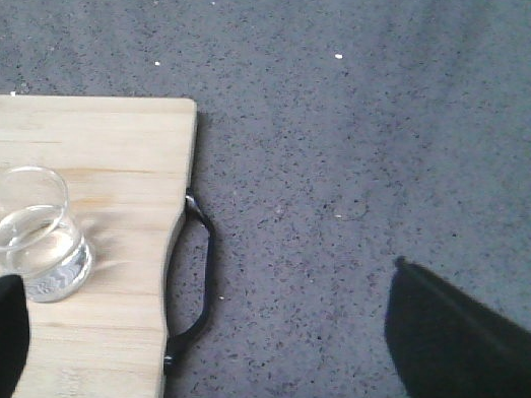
is it lined up with the cutting board at (121,150) within 4 cm or not
Yes or no?
No.
is it lined up with the black handle at (180,342) within 4 cm or not
Yes or no?
No.
Distance of the cutting board at (121,150) from the lens?
Approx. 33.6 cm.
Distance from the jaw tips to the black handle at (180,342) along the approach axis?
Approx. 11.0 cm.
